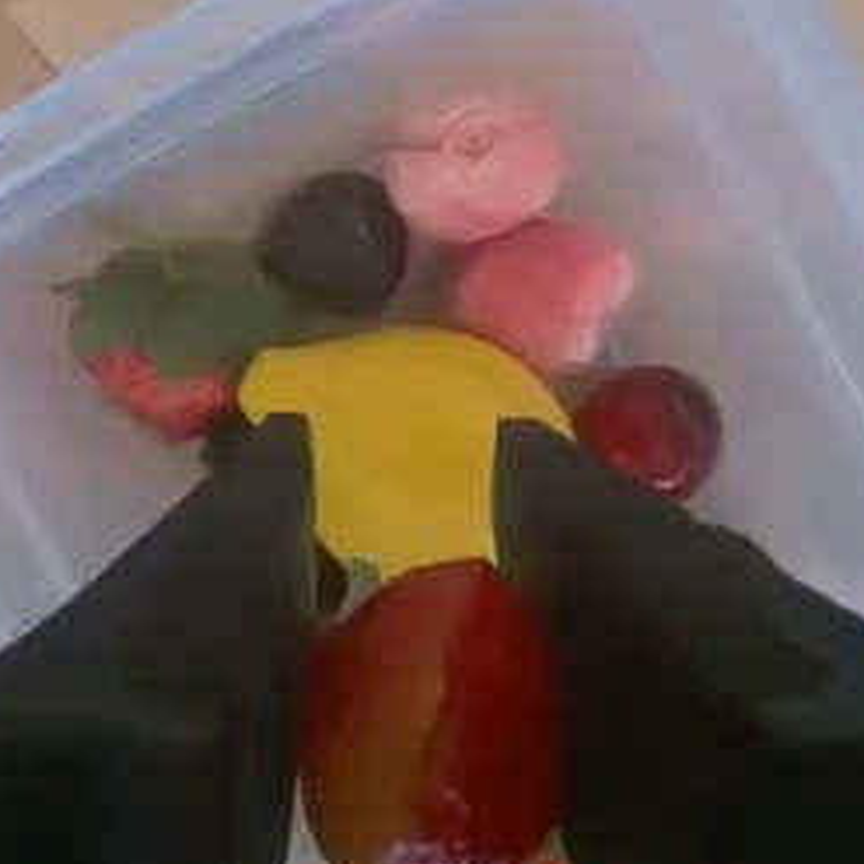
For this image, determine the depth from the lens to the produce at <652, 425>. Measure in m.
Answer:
I'd estimate 0.176 m.
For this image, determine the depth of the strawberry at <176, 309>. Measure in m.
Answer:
I'd estimate 0.181 m.
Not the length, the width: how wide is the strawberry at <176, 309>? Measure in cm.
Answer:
I'd estimate 3.2 cm.
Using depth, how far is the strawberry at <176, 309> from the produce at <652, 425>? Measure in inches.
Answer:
3.0 in or so.
